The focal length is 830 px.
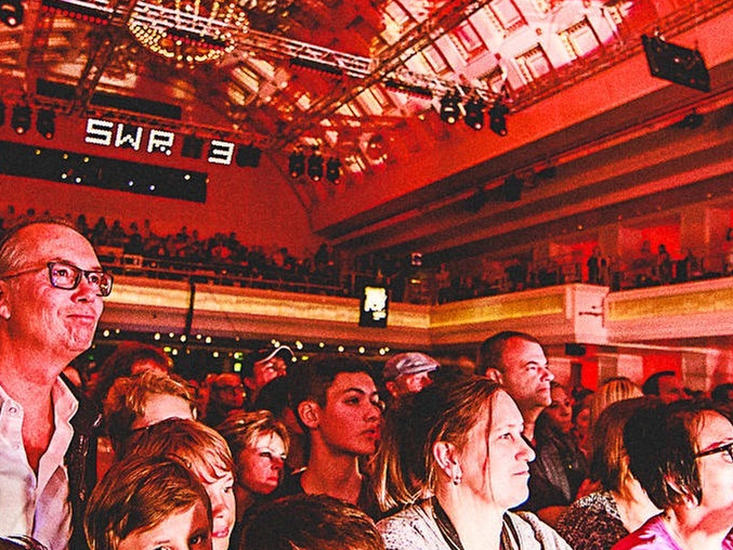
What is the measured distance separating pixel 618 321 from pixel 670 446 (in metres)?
13.1

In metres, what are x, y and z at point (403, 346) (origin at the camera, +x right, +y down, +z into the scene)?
(0.80, 1.60, 17.75)

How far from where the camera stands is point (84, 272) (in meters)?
2.23

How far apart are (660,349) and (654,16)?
6.24 metres

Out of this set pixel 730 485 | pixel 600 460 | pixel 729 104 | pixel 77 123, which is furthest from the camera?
pixel 77 123

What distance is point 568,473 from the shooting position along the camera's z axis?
163 inches

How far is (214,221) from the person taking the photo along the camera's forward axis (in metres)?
22.5

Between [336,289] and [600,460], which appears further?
[336,289]

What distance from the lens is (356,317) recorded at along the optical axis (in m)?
16.8

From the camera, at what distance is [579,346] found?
48.5ft

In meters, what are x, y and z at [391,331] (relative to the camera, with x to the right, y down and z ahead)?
(0.53, 1.24, 17.33)

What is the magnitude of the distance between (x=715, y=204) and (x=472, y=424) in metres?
16.4

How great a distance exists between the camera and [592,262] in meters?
15.8

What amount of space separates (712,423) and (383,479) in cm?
89

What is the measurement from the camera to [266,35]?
1337 centimetres

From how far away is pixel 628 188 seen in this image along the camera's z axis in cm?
1618

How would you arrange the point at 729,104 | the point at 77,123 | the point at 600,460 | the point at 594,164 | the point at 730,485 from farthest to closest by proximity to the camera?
the point at 77,123
the point at 594,164
the point at 729,104
the point at 600,460
the point at 730,485

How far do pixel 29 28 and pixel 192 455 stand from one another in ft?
61.2

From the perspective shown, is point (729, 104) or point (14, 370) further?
point (729, 104)

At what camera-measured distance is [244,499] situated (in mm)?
2755

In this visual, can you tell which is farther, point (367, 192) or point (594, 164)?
point (367, 192)

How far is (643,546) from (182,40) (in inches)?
595

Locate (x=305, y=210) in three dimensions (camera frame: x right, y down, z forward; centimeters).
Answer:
(-172, -175, 2410)
